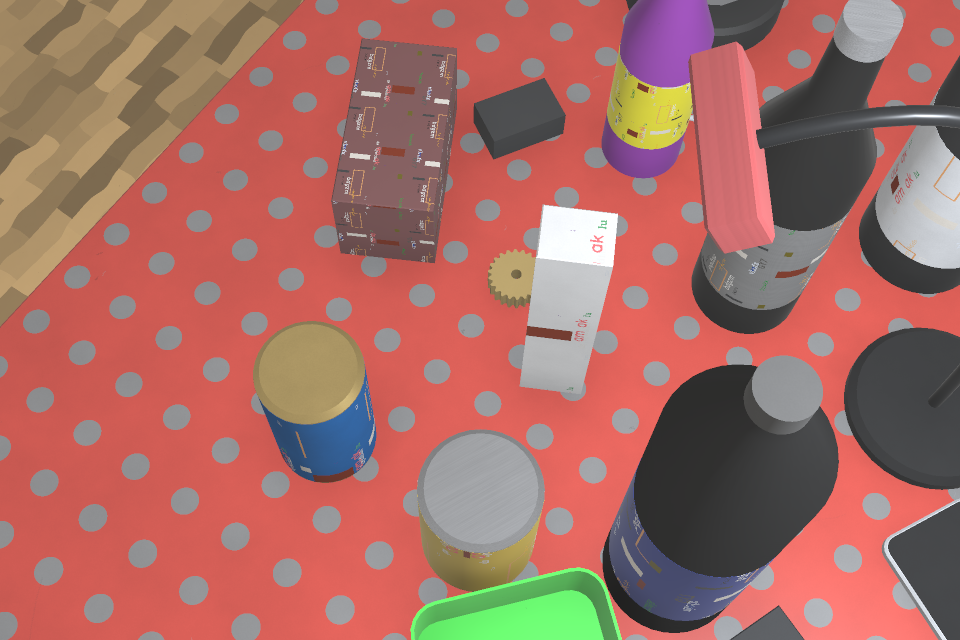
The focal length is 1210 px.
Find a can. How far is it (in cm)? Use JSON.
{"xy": [479, 508], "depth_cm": 69.3}
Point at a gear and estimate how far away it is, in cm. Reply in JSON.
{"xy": [506, 276], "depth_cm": 86.3}
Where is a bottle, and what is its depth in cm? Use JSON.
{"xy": [804, 179], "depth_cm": 68.7}
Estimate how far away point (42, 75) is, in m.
1.787
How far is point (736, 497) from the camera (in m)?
0.549
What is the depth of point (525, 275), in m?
0.864
